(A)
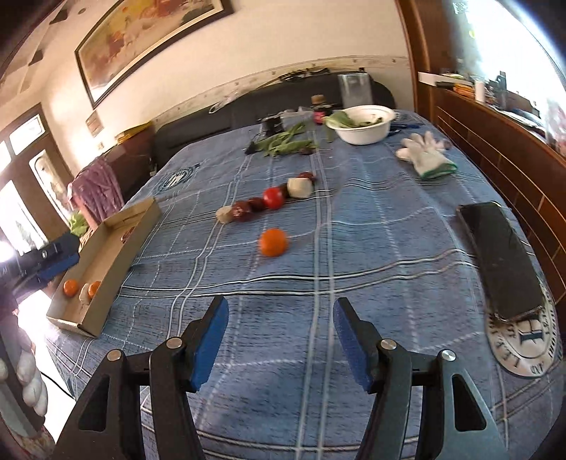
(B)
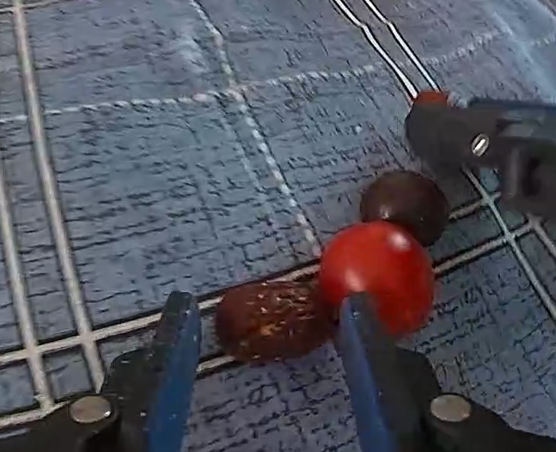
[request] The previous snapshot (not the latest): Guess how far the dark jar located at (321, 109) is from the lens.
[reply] 51.7 cm.
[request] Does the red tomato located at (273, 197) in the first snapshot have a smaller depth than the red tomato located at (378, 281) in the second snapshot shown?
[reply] No.
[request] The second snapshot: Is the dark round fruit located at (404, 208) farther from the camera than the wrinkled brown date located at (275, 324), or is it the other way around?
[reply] The dark round fruit.
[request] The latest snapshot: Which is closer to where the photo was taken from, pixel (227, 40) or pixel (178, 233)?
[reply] Pixel (178, 233).
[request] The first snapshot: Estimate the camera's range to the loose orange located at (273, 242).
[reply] 23.1 cm.
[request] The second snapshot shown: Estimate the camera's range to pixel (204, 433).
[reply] 12.1 cm.
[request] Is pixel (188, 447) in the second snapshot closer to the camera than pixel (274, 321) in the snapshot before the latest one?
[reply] Yes.
